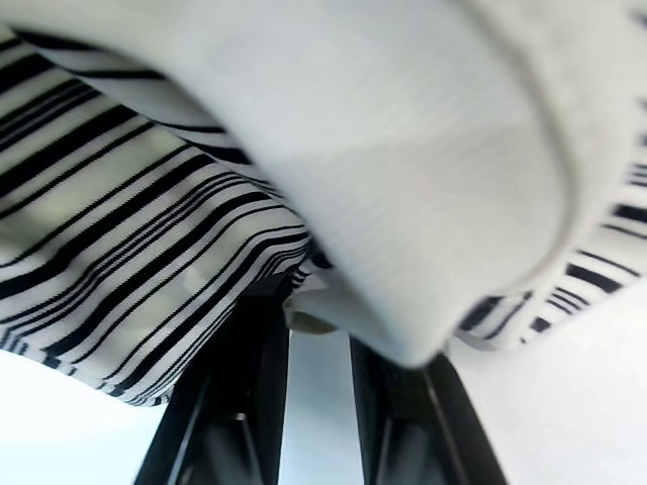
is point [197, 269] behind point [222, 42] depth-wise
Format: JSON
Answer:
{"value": true}
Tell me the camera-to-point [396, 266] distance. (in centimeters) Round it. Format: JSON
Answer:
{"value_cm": 6}
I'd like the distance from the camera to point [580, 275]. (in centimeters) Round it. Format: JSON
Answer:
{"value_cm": 8}
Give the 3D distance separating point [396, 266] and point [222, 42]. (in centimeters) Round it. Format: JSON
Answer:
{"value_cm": 5}
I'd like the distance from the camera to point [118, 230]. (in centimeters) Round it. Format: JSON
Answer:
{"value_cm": 8}
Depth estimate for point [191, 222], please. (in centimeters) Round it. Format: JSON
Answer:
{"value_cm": 9}
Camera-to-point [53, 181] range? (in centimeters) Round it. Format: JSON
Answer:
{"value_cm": 7}
